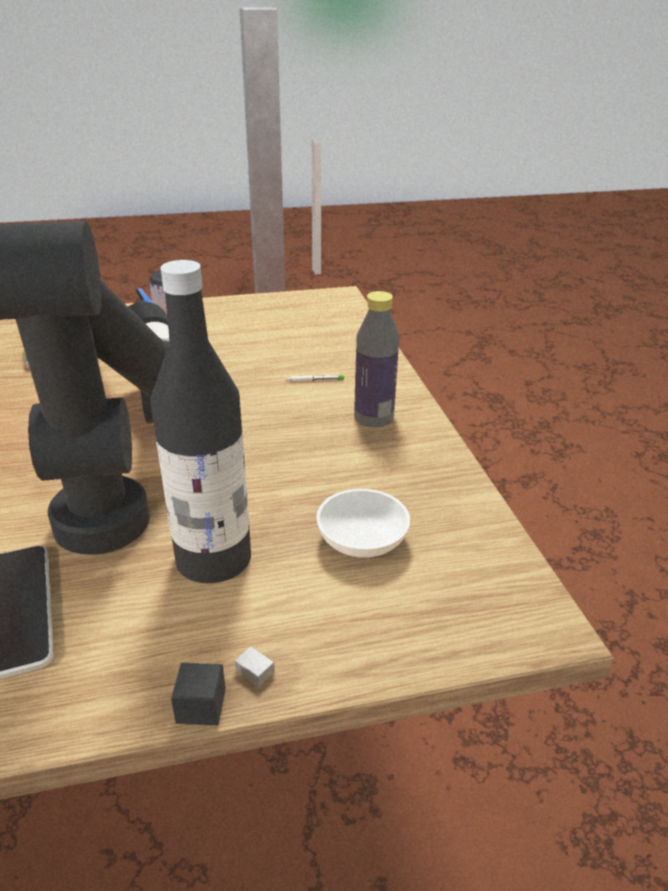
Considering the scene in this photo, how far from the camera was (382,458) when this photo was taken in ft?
2.809

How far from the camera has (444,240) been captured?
4.558m

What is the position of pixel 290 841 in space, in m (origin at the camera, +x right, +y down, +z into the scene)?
(-0.085, 0.784, 1.388)

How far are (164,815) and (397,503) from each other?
106.2 centimetres

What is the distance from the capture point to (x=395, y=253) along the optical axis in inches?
170.62

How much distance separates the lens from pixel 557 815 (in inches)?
56.58

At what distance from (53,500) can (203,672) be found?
0.929 ft

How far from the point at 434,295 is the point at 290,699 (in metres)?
3.409

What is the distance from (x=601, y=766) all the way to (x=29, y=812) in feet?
3.972

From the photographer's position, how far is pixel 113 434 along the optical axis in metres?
0.653

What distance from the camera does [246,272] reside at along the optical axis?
4028 mm

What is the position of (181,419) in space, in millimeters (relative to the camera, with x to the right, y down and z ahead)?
(-125, -21, 574)

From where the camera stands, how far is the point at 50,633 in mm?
616

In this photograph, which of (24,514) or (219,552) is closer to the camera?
(219,552)

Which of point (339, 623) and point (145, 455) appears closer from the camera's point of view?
point (339, 623)

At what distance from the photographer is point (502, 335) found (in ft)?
11.027

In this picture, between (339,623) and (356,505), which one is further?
(356,505)
